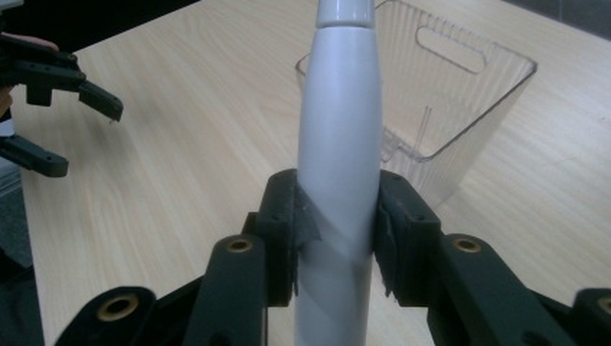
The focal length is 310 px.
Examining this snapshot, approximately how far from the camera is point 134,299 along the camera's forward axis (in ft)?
0.194

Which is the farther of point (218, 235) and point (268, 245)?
point (218, 235)

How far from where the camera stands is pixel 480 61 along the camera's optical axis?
0.694 feet

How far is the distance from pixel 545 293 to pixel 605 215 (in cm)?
8.6

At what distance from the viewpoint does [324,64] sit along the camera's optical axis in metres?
0.083

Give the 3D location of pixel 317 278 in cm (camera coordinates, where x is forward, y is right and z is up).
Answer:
(8.9, 0.4, -3.0)

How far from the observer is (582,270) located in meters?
0.214

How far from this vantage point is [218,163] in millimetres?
300

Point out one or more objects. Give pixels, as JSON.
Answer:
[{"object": "clear box", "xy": [467, 101]}]

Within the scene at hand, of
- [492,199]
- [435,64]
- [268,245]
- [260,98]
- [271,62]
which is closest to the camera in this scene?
[268,245]

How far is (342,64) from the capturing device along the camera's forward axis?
8.1 cm

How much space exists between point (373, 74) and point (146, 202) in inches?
10.32

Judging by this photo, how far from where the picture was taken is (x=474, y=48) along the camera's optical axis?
7.32 inches

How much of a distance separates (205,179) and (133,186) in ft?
0.230

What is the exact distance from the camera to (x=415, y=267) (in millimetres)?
73

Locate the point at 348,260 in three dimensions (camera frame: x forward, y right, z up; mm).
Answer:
(88, 12, -25)

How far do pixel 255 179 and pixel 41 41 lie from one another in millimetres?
236
